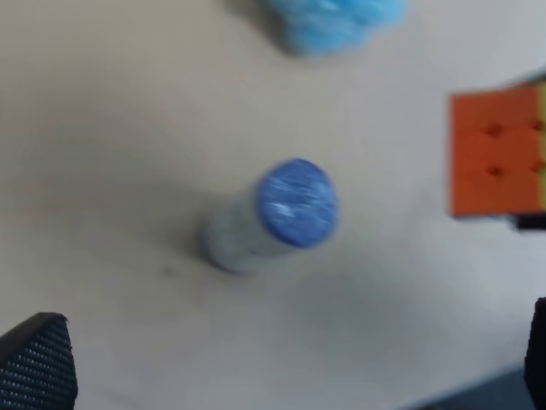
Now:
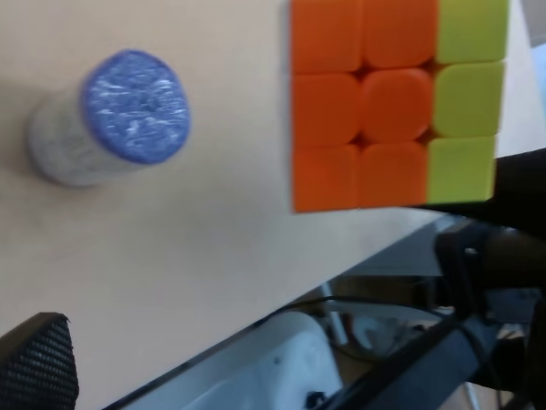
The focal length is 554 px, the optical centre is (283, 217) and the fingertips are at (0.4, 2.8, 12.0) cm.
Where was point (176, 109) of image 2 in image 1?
[327, 206]
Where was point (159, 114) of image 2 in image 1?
[313, 208]
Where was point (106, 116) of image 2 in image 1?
[274, 206]
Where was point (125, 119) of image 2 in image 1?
[287, 210]
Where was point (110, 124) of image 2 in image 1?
[276, 212]
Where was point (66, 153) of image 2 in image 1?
[234, 237]
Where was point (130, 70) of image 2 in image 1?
[296, 173]
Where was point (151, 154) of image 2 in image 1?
[304, 238]
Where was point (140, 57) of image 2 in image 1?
[304, 164]
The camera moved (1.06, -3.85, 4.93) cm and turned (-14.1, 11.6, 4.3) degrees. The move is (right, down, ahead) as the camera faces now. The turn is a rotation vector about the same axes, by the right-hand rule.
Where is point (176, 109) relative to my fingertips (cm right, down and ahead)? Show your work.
Same point in image 1: (327, 206)
Lens distortion: small
Without the rotation = (327, 206) rotated by (14.1, -11.6, -4.3) degrees = (207, 66)
Shift in y = 66 - 109 = -43 px
Pixels from centre = 66 - 217 = -151 px
Depth = (focal length · move down - pixels from centre · move ahead) / shift = (554 · (-3.85) - (-151) · 4.93) / (-43) = (-2132.9 - (-744.43)) / (-43) = -1388.47 / (-43) = 32.3 cm
Right of the camera = (x - centre x) · depth / focal length = (176 - 283) · 32.3 / 554 = -6.2 cm
Down from the camera = (y - centre y) · depth / focal length = (109 - 217) · 32.3 / 554 = -6.3 cm
Offset = (right, down, depth) - fingertips = (-6.2, -6.3, 32.3) - (0.4, 2.8, 12.0) = (-6.6, -9.1, 20.3) cm
Would the fingertips close on that exact spot? no
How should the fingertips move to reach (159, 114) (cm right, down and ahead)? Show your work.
Same point in image 1: (313, 208)
Lens distortion: small
Without the rotation = (313, 208) rotated by (14.1, -11.6, -4.3) degrees = (193, 69)
Shift in y = 69 - 114 = -45 px
Pixels from centre = 69 - 217 = -148 px
Depth = (focal length · move down - pixels from centre · move ahead) / shift = (554 · (-3.85) - (-148) · 4.93) / (-45) = (-2132.9 - (-729.64)) / (-45) = -1403.26 / (-45) = 31.2 cm
Right of the camera = (x - centre x) · depth / focal length = (159 - 283) · 31.2 / 554 = -7.0 cm
Down from the camera = (y - centre y) · depth / focal length = (114 - 217) · 31.2 / 554 = -5.8 cm
Offset = (right, down, depth) - fingertips = (-7.0, -5.8, 31.2) - (0.4, 2.8, 12.0) = (-7.4, -8.6, 19.2) cm
Would the fingertips close on that exact spot? no
